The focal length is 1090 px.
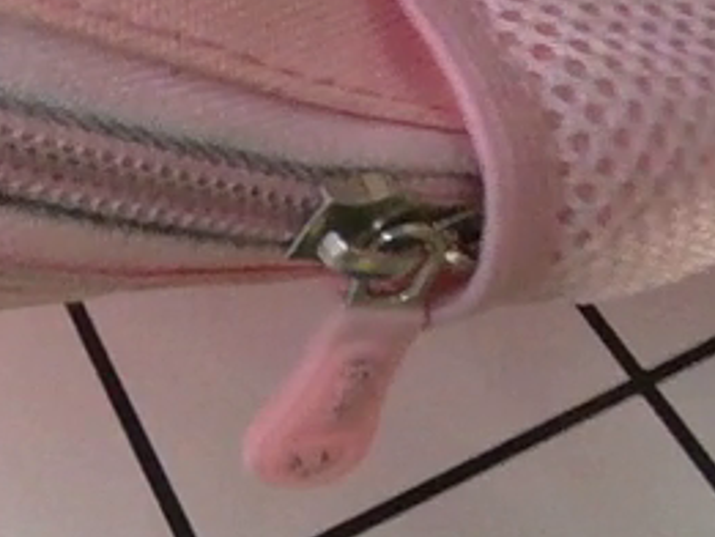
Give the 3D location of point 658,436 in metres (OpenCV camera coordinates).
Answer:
(0.061, 0.035, 0.226)

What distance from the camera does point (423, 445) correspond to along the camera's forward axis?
223 mm

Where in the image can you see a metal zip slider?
(387, 236)

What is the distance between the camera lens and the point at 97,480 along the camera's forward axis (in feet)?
0.702

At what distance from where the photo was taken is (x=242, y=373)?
229mm

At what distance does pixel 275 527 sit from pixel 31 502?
0.049 metres

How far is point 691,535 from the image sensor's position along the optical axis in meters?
0.216

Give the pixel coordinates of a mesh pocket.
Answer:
(672, 39)

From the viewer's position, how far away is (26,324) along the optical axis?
9.12 inches

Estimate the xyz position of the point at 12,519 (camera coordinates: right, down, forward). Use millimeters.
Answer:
(-68, 50, 208)

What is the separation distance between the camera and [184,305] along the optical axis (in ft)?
0.779

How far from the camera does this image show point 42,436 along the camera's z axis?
21.8 centimetres

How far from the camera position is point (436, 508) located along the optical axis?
0.706ft
